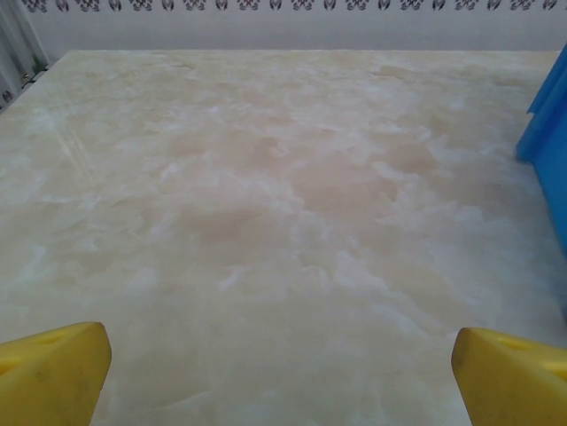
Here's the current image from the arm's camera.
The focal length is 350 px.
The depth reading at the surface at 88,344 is 0.084 metres.
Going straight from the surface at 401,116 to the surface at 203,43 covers 0.256 metres.
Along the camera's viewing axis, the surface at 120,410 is 0.146 metres out.
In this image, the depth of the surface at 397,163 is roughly 0.257 metres.
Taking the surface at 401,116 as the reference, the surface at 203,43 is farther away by 0.113 metres.
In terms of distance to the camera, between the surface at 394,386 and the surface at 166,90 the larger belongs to the surface at 166,90.
